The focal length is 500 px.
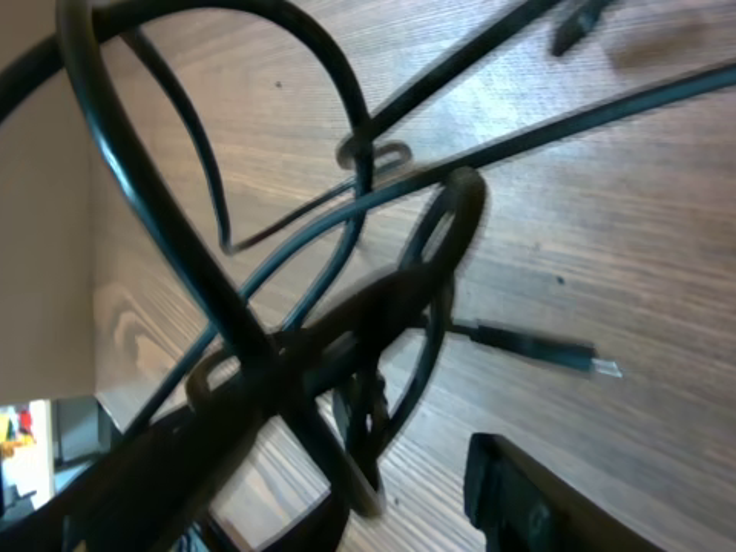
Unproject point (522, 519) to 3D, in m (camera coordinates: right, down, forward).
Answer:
(0.023, 0.037, 0.077)

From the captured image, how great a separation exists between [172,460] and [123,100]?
2.139ft

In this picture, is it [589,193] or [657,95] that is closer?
[657,95]

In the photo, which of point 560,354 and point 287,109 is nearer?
point 560,354

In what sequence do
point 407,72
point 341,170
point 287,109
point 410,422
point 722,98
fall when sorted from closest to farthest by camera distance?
point 722,98 < point 407,72 < point 410,422 < point 341,170 < point 287,109

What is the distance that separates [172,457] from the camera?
0.070 meters

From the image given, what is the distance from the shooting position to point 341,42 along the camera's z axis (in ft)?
1.039

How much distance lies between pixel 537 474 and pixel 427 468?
237 millimetres

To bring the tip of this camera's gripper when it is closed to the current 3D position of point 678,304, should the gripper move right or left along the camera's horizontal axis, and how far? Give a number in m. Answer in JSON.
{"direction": "right", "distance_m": 0.127}

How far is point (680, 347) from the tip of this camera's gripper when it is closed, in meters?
0.166

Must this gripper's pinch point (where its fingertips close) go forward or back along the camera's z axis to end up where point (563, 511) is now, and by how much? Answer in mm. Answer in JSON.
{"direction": "back", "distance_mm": 28}

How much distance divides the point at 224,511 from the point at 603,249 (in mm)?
451

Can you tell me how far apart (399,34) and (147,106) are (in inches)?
15.00

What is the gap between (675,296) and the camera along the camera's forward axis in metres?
0.200

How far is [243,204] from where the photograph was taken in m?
0.418

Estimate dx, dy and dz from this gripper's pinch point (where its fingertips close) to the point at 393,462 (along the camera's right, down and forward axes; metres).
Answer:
(0.024, 0.084, 0.223)

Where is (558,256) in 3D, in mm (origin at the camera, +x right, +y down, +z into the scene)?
(85, -9, 231)

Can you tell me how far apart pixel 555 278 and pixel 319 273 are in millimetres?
165

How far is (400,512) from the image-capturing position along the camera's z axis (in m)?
0.316

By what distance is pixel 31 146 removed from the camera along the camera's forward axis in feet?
2.193

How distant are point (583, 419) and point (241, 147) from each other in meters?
0.323

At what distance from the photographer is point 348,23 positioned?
1.020ft

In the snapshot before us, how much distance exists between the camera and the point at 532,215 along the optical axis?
0.238 meters

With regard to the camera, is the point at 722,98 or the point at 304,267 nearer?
the point at 722,98

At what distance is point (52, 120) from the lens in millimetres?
680

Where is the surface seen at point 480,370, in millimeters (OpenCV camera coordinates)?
(58, 49, 266)

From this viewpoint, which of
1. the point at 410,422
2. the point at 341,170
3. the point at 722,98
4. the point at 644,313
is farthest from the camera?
the point at 341,170
